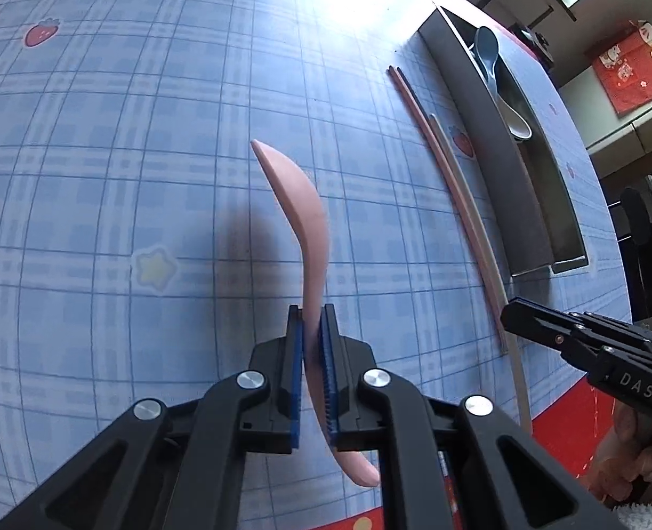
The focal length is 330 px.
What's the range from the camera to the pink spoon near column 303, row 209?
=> 11.4 centimetres
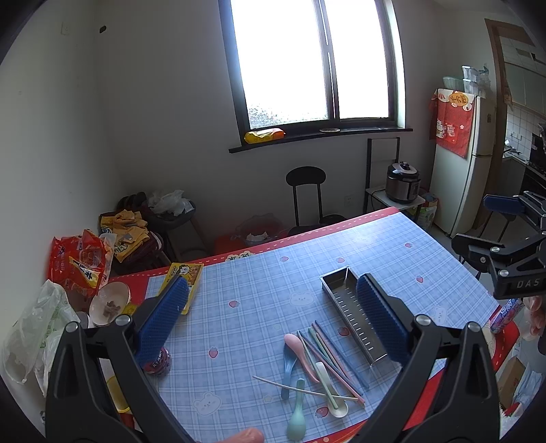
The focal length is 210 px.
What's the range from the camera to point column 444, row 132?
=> 128.0 centimetres
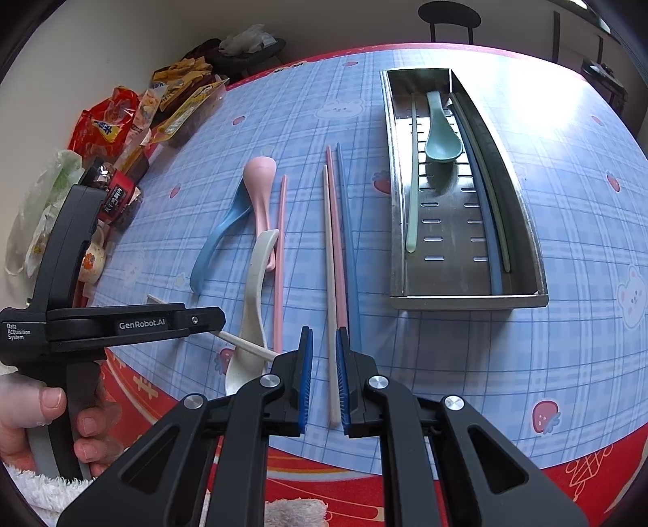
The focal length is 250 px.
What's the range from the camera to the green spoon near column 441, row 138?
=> 19.1 centimetres
